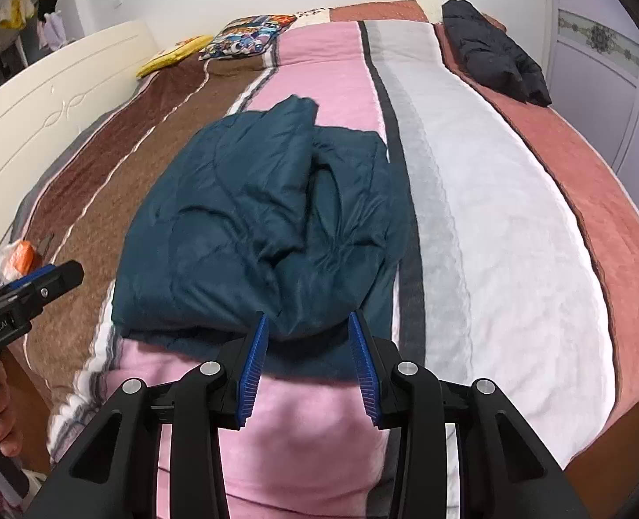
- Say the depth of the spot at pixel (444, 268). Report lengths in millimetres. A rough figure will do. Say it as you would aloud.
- Two hundred eighty-two millimetres.
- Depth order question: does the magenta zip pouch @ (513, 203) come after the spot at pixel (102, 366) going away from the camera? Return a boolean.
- Magenta zip pouch not found.
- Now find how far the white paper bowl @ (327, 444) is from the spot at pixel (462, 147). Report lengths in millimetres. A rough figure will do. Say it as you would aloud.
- Not in this picture.
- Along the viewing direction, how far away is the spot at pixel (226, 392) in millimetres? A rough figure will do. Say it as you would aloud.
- Sixty-nine millimetres.
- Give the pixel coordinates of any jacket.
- (250, 228)
